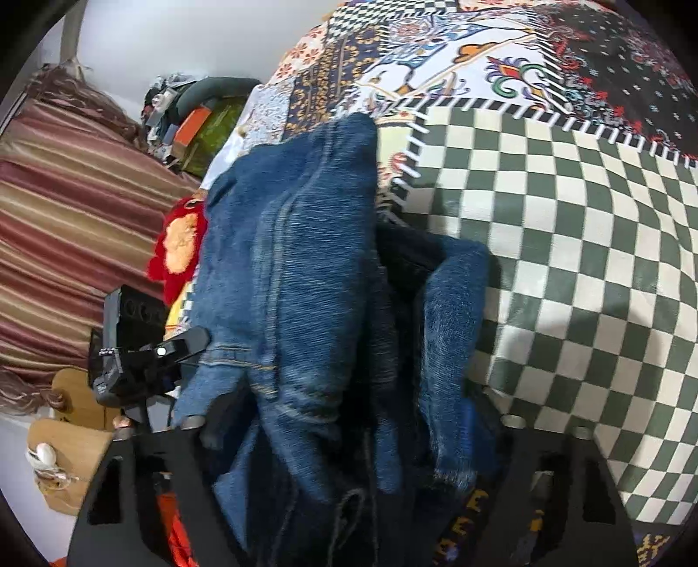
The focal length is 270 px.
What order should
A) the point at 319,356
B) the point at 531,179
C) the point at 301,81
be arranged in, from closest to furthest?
1. the point at 319,356
2. the point at 531,179
3. the point at 301,81

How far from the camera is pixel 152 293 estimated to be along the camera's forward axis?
1.375 m

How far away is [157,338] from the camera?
0.238 metres

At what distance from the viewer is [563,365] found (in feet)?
0.276

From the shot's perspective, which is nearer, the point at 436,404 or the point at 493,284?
the point at 436,404

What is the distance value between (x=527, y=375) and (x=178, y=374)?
0.633 feet

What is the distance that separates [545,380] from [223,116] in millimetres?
1705

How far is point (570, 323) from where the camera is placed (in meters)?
0.086

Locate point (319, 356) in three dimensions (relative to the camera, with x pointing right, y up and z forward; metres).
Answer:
(-0.009, -0.017, 0.071)

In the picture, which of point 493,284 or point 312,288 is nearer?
point 312,288

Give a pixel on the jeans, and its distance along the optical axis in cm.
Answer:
[296,271], 7.2 cm

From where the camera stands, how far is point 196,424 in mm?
69

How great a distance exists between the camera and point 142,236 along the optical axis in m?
1.263

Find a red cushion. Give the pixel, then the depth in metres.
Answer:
(179,244), 0.537 metres

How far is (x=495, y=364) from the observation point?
10.3 cm

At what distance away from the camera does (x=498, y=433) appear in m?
0.062

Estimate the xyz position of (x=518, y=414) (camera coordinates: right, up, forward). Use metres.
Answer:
(0.073, -0.052, 0.092)

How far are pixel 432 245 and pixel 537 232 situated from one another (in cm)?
5.2

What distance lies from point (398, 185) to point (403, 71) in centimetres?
11.0

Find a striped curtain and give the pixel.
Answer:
[65,217]
